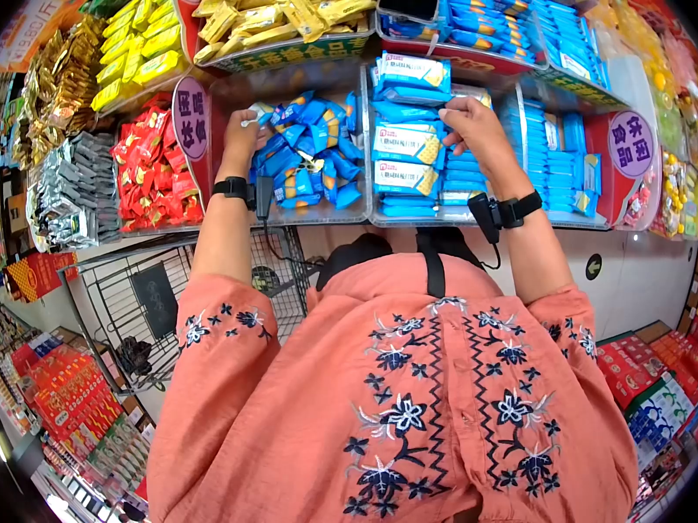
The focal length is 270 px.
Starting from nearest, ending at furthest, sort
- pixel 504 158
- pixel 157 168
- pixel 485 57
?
pixel 504 158, pixel 485 57, pixel 157 168

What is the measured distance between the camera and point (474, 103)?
30.6 centimetres

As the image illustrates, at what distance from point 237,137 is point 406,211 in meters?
0.323

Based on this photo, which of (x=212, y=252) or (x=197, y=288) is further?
(x=212, y=252)

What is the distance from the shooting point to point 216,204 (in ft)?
1.142

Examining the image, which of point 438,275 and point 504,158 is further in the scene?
point 438,275

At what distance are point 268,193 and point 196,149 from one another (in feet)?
0.521

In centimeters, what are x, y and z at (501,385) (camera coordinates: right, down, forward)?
(11.4, 9.3, 16.1)

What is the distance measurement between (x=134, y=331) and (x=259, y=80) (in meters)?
0.916

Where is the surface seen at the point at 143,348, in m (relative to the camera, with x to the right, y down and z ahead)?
(-0.773, 0.331, 0.754)

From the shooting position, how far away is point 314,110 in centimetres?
48.5

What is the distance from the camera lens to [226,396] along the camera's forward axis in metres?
0.173

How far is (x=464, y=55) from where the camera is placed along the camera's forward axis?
1.045 feet

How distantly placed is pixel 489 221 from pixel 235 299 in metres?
0.340

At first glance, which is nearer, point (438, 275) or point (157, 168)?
point (438, 275)

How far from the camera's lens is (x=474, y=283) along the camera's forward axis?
34.2 cm

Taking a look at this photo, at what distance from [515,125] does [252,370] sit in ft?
2.082

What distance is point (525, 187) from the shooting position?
27.1 cm

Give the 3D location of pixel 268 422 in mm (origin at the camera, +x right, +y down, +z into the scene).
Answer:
(-52, 106, 149)

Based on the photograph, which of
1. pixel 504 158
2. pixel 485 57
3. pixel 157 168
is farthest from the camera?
pixel 157 168

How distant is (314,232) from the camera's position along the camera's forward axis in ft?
4.375

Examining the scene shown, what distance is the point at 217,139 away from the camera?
0.448m

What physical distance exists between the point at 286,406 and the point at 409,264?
266mm
